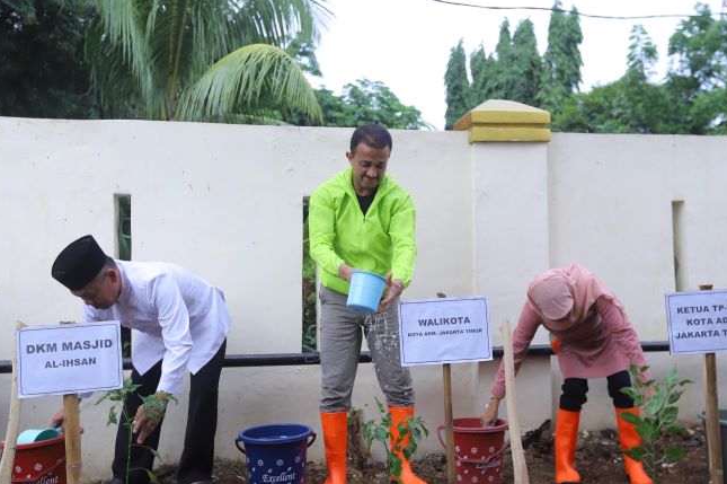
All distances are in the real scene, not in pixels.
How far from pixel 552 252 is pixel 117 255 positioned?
2650 millimetres

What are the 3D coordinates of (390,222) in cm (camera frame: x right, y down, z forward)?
(14, -10, 369)

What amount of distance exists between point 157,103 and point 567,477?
6.56 m

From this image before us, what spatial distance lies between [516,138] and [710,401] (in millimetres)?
2013

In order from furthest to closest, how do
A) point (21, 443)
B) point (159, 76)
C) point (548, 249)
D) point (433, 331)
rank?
point (159, 76), point (548, 249), point (21, 443), point (433, 331)

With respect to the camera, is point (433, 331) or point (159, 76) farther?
point (159, 76)

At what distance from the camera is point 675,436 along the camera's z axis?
14.9 ft

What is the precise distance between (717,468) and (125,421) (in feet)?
9.07

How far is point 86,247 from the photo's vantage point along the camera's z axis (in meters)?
3.09

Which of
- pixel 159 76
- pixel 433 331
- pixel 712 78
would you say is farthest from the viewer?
pixel 712 78

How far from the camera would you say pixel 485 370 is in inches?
171

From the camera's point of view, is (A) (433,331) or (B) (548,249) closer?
(A) (433,331)

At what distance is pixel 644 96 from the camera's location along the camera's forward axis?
2070cm

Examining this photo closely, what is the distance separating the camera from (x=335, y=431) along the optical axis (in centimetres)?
360

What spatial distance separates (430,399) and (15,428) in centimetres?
243

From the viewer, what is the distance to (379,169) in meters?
3.58

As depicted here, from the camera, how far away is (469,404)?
4.40 m

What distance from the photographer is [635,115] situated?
20.9 m

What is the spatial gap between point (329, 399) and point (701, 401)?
8.66ft

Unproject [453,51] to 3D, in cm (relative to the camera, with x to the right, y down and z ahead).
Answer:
(321, -678, 2547)

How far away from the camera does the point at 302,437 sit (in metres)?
3.52

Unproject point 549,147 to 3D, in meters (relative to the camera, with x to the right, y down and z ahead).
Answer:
(1.18, -0.60, 4.54)

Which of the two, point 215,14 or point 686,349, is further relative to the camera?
point 215,14
